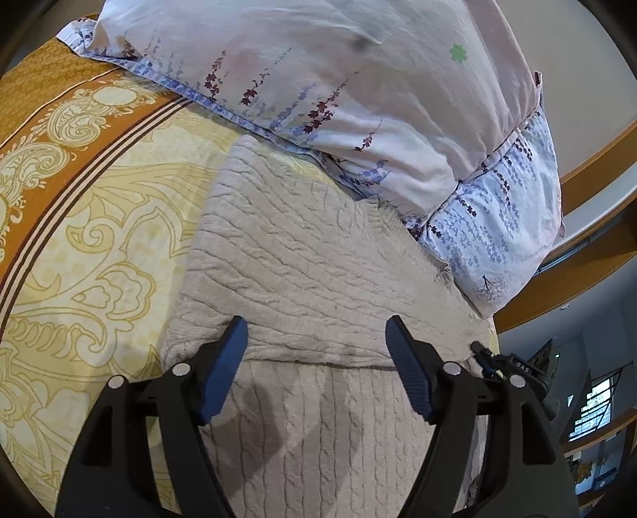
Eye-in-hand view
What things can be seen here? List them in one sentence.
In view are floral pillows, a beige cable-knit item, a yellow and orange patterned bed cover, black gripper fingers with blue pads, and a window in the background.
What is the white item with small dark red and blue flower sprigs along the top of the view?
a pillow
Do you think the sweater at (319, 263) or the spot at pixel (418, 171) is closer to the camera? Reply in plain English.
Looking at the sweater at (319, 263) and the spot at pixel (418, 171), the camera sits closer to the sweater at (319, 263).
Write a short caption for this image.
A two-fingered black gripper hovers over a beige cable-knit garment on a bed.
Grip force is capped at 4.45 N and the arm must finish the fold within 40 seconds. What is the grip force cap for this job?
4.45 N
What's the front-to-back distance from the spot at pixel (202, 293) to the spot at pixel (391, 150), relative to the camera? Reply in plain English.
Measured from the camera, the spot at pixel (391, 150) sits behind the spot at pixel (202, 293) by 0.122 metres.
